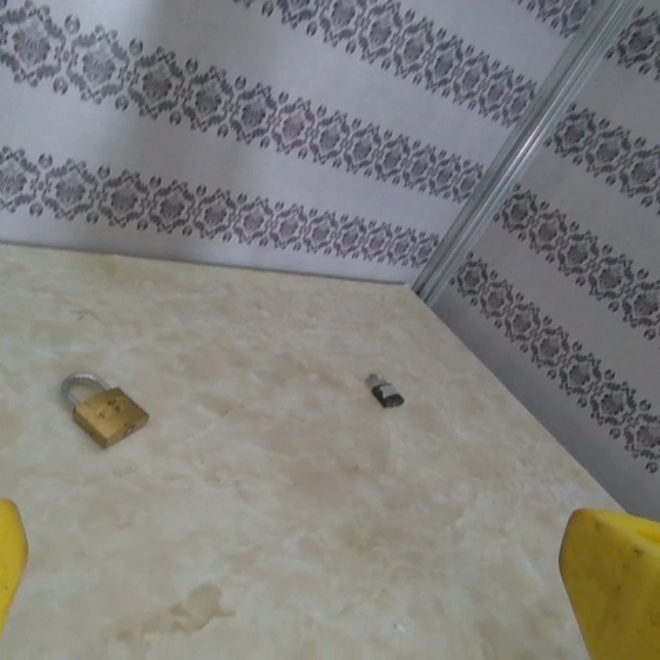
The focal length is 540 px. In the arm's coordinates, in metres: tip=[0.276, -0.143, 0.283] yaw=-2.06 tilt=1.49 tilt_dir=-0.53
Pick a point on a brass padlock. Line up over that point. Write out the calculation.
Brass padlock: pixel (106, 409)
Spot straight below the gripper: below the image
Offset right in the image ≈ -0.051 m
Offset up in the image ≈ 0.277 m
Image right, in the arm's axes = (cos(yaw), sin(yaw)) = (cos(-2.06), sin(-2.06)) = (-0.470, -0.883)
Image up, in the arm's axes = (-sin(yaw), cos(yaw)) = (0.883, -0.470)
Move = offset right × image right + offset up × image up = -0.051 × (-0.470, -0.883) + 0.277 × (0.883, -0.470) = (0.269, -0.085) m
Goal = tip + move = (0.276, -0.143) + (0.269, -0.085) = (0.545, -0.228) m
Length of the move = √(0.269² + (-0.085)²) = 0.282 m
Lined up before moving (within 0.02 m)? 0.282 ≥ 0.02, so no
